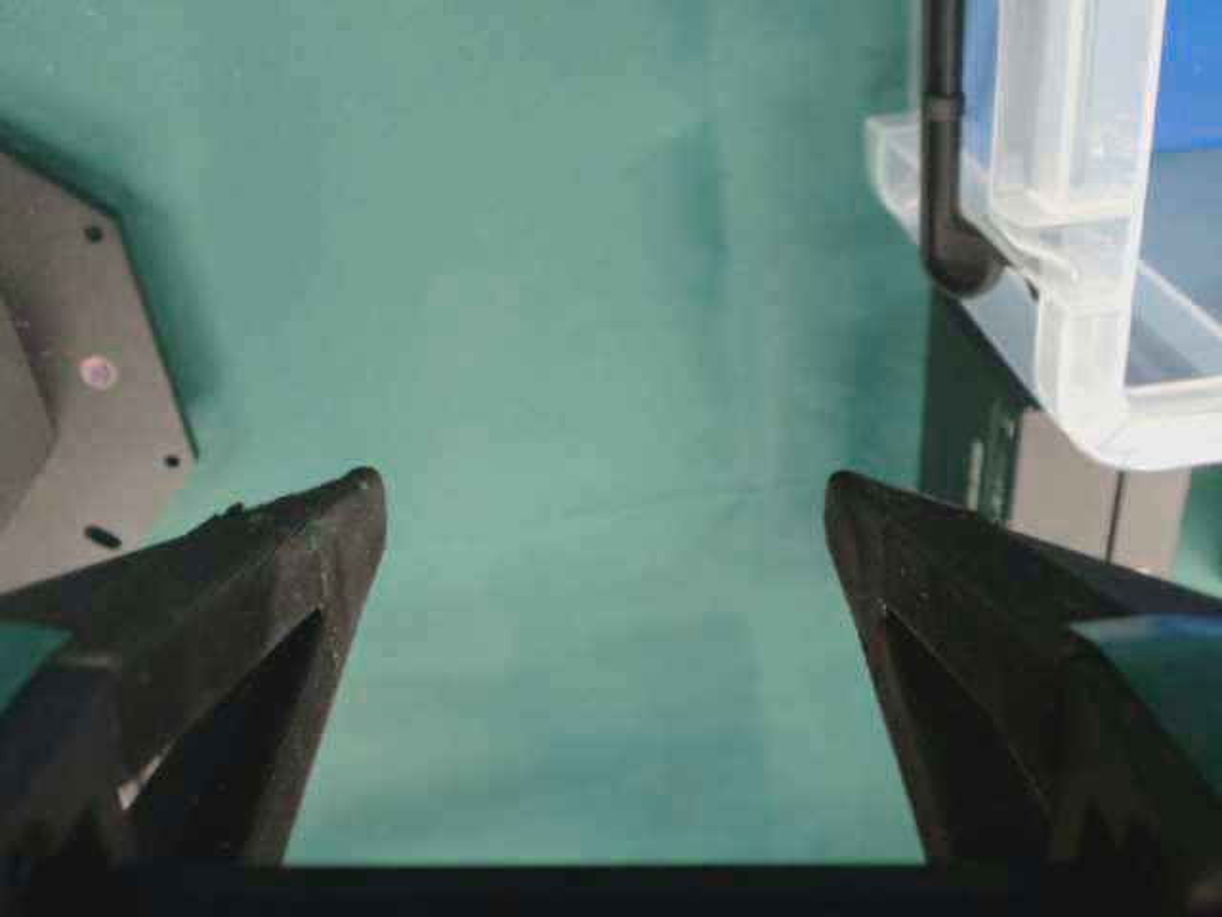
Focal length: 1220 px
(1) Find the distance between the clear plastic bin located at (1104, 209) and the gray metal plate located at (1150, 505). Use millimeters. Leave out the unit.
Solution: 151
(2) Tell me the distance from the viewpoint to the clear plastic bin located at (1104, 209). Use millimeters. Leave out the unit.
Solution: 231
